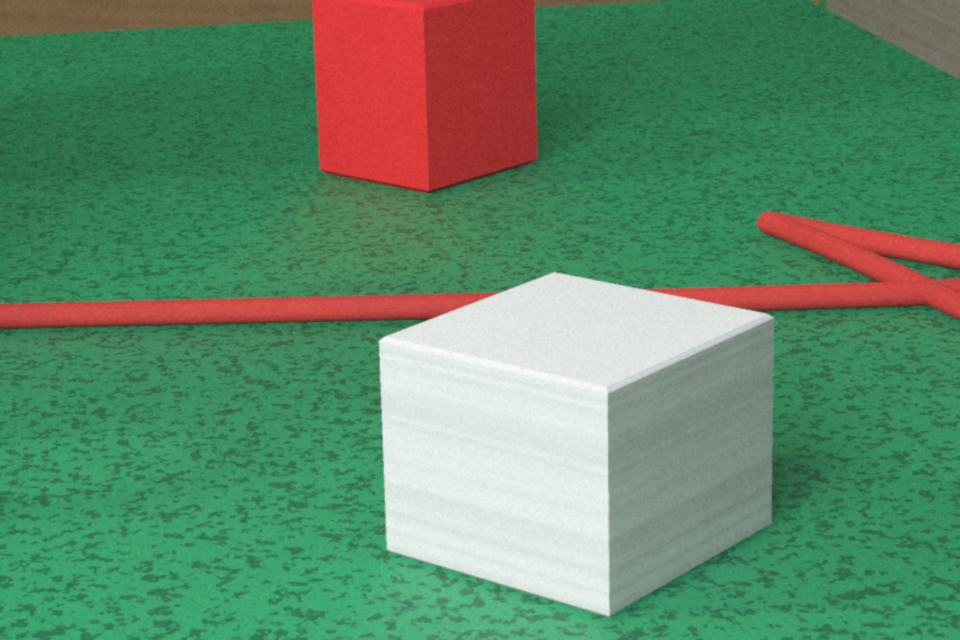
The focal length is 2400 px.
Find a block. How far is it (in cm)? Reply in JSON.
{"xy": [578, 438], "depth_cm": 33.7}
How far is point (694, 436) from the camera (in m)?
0.351
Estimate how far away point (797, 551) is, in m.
0.364
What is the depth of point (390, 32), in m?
0.575
